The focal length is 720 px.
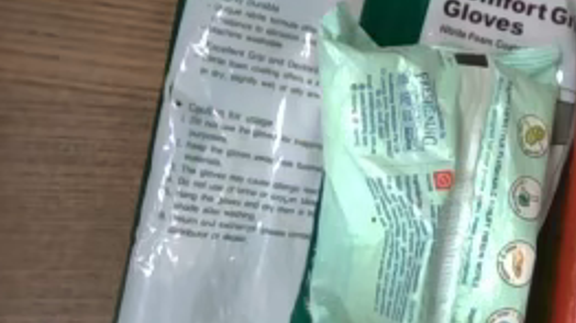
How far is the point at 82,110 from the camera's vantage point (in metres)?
0.231

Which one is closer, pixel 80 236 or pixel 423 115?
pixel 423 115

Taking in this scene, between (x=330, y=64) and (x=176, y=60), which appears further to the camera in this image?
(x=176, y=60)

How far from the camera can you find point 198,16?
21.5 cm

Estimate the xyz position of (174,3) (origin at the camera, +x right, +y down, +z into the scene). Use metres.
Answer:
(-0.034, -0.049, 0.229)

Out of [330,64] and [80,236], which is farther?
[80,236]

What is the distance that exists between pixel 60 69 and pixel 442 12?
4.55 inches

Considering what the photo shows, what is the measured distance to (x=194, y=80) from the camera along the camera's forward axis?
216 millimetres

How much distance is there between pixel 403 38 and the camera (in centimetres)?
21.6

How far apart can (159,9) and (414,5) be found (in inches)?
3.06

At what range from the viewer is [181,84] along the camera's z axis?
8.51 inches

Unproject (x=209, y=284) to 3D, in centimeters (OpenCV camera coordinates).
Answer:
(-2.1, 3.5, 21.9)

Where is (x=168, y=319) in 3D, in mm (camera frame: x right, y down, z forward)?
(-32, 45, 219)

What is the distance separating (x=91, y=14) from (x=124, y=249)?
7.2 centimetres

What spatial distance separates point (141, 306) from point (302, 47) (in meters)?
0.087

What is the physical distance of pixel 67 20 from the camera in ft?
0.751

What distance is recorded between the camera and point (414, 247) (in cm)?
19.0

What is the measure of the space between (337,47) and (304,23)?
2.6cm

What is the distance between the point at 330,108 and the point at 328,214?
38 mm

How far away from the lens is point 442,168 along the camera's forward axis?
0.617 feet

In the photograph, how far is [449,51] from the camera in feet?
0.648
